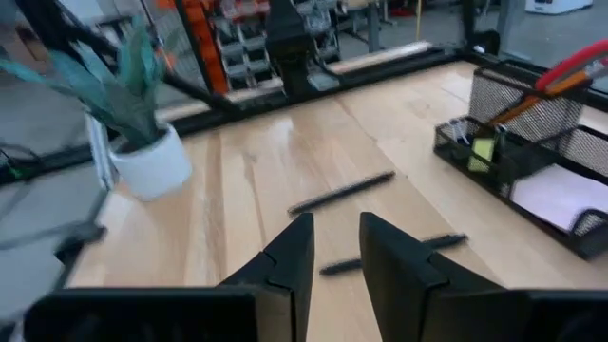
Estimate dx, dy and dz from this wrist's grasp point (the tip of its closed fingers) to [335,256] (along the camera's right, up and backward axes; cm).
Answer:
(2.0, -6.6, -20.2)

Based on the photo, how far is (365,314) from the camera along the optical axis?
0.257m

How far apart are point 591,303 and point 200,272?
0.338 meters

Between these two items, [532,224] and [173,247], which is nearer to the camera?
[532,224]

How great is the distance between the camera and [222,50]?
2.089 m

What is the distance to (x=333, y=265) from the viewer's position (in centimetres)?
29.6

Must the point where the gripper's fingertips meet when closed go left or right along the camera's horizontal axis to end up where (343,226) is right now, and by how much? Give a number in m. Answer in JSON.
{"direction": "right", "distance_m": 0.032}

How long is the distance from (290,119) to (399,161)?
0.242 meters

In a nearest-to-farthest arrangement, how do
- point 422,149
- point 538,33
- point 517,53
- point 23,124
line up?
1. point 422,149
2. point 517,53
3. point 538,33
4. point 23,124

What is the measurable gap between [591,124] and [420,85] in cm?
26.8

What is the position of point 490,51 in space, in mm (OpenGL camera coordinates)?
(402, 263, -662)

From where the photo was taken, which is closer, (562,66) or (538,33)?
(562,66)

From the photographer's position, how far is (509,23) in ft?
8.624

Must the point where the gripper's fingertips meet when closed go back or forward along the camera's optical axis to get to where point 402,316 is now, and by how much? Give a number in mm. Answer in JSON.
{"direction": "back", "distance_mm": 40}

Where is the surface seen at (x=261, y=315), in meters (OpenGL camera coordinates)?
(-0.005, -0.017, -0.036)

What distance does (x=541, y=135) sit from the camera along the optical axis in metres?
0.329

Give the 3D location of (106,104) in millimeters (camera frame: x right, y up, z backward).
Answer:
(-247, 86, -379)

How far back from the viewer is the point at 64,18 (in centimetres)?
45.5

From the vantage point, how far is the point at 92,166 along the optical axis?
1.895 ft

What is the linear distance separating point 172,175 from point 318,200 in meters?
0.229

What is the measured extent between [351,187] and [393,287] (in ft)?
1.019

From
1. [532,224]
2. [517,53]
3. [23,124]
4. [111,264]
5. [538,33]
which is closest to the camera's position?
[532,224]

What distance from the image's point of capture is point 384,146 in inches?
17.80

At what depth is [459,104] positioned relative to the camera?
514 mm

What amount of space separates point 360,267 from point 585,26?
4.017m

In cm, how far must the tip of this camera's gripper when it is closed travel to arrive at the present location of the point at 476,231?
25.5

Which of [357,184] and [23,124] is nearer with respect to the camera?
[357,184]
